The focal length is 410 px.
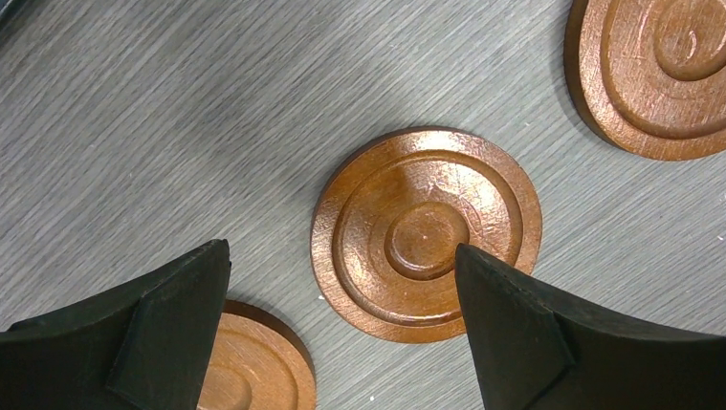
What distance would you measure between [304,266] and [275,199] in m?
0.037

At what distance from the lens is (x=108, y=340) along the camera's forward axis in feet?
0.244

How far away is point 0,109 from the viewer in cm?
16.5

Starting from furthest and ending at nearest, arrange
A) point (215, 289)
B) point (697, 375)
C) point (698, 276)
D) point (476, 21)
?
point (698, 276) → point (476, 21) → point (215, 289) → point (697, 375)

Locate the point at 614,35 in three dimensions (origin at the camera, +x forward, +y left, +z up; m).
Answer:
(0.171, -0.103, 0.069)

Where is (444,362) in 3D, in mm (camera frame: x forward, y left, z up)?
(233, -45, -88)

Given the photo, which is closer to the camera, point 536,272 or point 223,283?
point 223,283

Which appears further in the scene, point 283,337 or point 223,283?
point 283,337

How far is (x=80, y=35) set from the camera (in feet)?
0.523

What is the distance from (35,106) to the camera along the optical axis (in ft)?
0.546

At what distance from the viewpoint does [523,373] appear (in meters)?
0.094

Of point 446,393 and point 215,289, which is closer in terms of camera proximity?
point 215,289

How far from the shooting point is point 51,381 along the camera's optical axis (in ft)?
0.195

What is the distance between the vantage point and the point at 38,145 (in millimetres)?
172

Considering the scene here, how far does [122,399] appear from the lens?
79 mm

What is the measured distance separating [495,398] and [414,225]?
3.75 inches

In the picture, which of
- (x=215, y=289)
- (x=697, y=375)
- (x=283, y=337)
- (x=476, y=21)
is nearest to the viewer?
(x=697, y=375)

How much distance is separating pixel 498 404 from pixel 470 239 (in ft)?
0.325

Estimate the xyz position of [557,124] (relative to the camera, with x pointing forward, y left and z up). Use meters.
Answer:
(0.192, -0.089, 0.037)

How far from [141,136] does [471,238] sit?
157 millimetres

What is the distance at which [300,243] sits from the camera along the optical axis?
20.0 centimetres

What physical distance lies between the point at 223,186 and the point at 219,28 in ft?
0.221

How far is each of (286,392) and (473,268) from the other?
142mm
